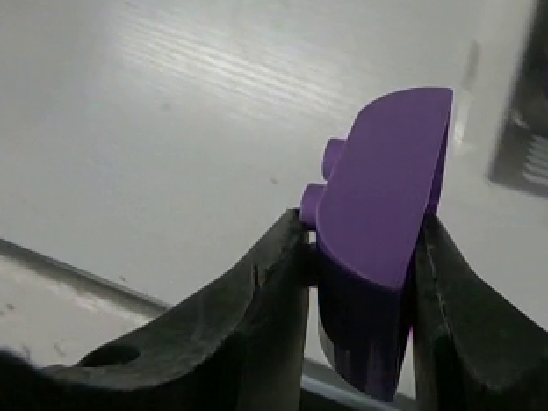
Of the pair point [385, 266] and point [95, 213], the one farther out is point [95, 213].
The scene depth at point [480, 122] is 10 inches.
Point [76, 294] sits 21 inches from the camera.
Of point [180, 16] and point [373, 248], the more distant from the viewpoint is point [180, 16].
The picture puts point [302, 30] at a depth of 16 inches.
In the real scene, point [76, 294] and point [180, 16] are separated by 9 inches, point to point.
